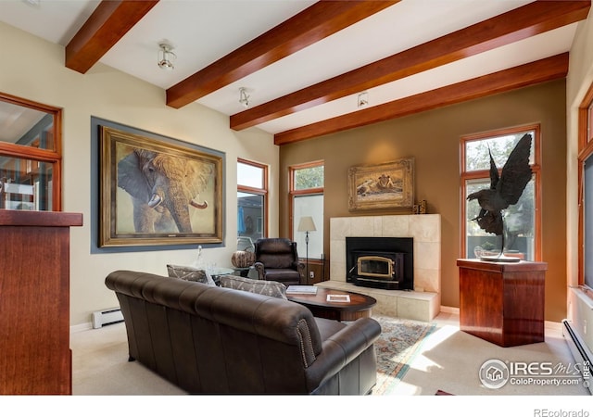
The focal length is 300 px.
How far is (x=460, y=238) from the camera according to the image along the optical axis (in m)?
4.40

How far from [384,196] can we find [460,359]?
9.18ft

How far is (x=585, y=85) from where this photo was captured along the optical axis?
281 cm

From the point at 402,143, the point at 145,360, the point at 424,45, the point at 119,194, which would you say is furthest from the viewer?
the point at 402,143

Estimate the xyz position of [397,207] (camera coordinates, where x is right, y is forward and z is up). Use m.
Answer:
(1.67, 4.99, 0.02)

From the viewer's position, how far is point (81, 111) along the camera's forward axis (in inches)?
142

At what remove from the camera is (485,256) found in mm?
3555

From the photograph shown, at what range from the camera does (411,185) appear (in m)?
4.83

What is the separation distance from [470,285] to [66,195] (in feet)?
15.6

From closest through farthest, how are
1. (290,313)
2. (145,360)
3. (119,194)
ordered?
1. (290,313)
2. (145,360)
3. (119,194)

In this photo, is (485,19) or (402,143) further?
(402,143)

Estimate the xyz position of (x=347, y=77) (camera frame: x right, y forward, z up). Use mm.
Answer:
(669, 3947, 1706)

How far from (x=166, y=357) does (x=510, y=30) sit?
4.11 m

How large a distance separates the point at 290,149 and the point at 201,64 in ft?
9.68

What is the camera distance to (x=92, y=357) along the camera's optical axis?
280cm

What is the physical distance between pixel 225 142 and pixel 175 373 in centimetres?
397

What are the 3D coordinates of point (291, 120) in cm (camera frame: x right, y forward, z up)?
(-10, 571, 167)

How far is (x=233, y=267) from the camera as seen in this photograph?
5.28 metres

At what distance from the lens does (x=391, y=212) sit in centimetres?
507

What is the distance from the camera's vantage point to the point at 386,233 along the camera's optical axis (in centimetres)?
490

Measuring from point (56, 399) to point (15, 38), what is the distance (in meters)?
4.10

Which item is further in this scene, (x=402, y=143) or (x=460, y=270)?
(x=402, y=143)

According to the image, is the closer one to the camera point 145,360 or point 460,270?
point 145,360
